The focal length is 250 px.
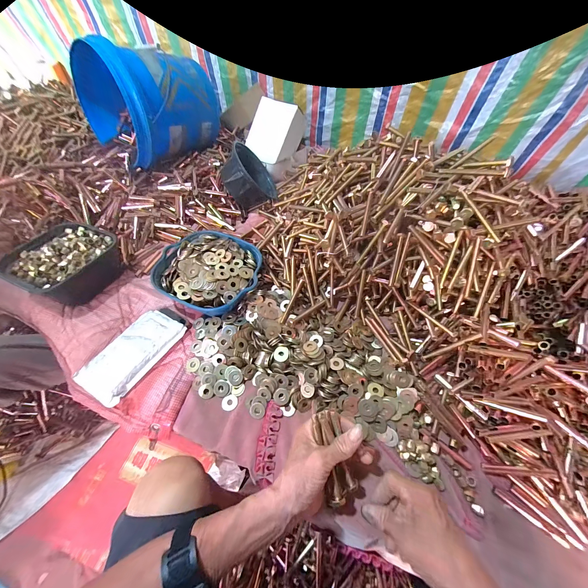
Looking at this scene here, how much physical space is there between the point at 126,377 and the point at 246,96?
93.6 cm

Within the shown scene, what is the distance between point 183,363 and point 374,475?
352 mm

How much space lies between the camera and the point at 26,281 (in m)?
0.454

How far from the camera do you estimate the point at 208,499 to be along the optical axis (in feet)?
1.172

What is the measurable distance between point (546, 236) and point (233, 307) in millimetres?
678

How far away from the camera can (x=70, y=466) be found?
71.7 centimetres

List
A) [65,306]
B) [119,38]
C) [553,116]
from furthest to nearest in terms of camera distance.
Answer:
[119,38] → [553,116] → [65,306]

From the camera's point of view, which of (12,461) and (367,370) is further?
(12,461)

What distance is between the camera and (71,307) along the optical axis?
1.629ft

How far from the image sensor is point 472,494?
0.344 m

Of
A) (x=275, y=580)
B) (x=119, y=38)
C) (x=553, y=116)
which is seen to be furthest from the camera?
(x=119, y=38)

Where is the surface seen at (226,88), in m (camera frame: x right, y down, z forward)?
(-0.263, -0.792, 0.971)

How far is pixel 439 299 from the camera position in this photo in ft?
1.540

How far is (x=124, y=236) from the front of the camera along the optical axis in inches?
23.49

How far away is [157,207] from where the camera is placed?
2.110 feet

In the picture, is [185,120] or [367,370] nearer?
[367,370]

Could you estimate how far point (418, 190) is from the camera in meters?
0.434

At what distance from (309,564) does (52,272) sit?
0.836 metres

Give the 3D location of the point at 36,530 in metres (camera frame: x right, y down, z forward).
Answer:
(-0.655, 0.600, 0.639)

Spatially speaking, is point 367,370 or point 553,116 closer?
point 367,370

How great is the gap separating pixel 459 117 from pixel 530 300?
57.8 centimetres

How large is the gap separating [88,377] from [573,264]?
923 mm

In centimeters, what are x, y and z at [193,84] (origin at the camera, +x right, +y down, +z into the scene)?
(-26.8, -56.2, 67.3)
